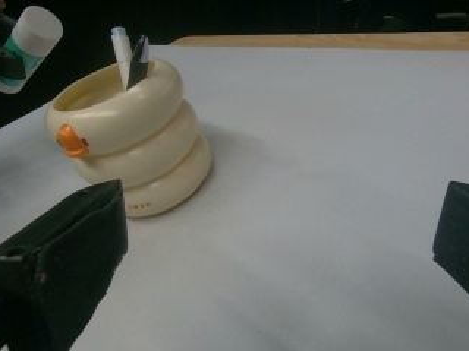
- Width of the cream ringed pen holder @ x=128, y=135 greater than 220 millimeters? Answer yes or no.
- No.
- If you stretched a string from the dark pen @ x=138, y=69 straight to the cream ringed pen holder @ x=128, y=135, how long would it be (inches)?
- 1.7 inches.
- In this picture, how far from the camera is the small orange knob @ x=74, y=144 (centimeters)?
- 19.7 centimeters.
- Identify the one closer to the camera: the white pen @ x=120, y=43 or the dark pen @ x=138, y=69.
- The dark pen.
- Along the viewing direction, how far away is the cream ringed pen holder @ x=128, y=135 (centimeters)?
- 20.4 centimeters.
